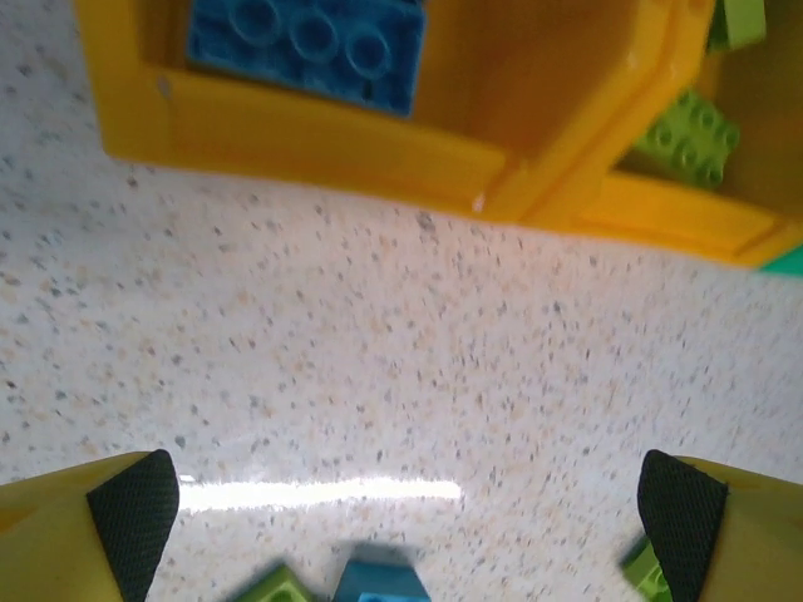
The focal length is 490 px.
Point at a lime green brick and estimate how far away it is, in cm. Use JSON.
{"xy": [690, 141], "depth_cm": 19.0}
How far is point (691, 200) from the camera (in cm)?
16.8
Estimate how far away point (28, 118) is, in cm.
13.6
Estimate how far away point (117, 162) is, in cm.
14.5
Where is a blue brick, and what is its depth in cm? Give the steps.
Location: (353, 50)
Edges: (191, 24), (419, 60)
Span in the image = sqrt((419 - 191)^2 + (60 - 24)^2) = 231 px
Real span ≈ 6.2 cm
Distance = focal length * real span / span in the image = 490 * 6.2 / 231 = 13.2 cm
